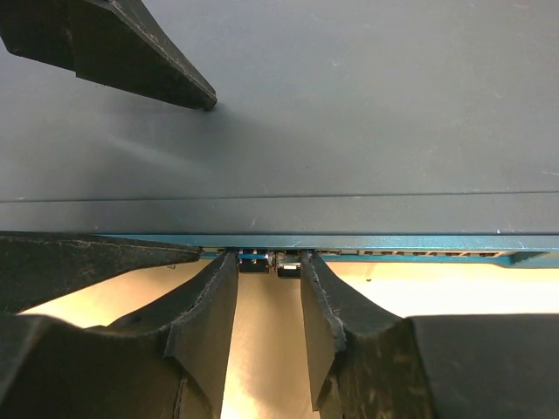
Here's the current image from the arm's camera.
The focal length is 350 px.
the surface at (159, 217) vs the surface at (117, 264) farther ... the surface at (159, 217)
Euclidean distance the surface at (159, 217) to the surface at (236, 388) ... 8.5 centimeters
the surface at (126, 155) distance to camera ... 16.0 centimeters
